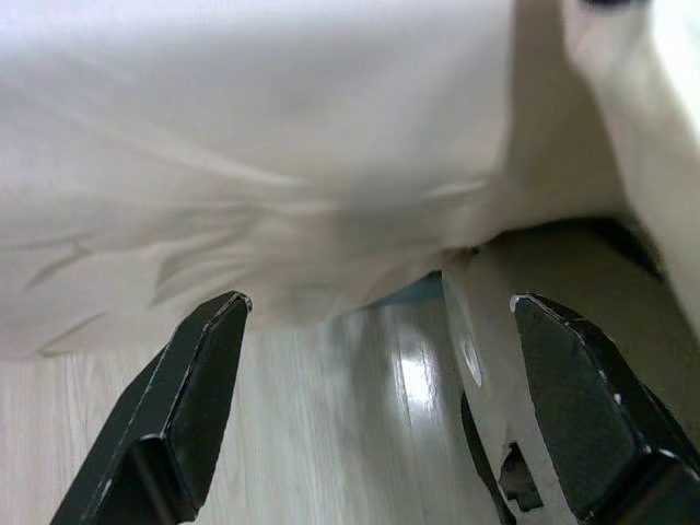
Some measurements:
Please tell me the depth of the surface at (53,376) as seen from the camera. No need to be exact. 56 cm
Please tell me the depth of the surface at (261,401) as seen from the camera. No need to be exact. 52 cm
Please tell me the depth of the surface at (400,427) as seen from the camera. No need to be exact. 50 cm
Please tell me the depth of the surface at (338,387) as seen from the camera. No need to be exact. 51 cm
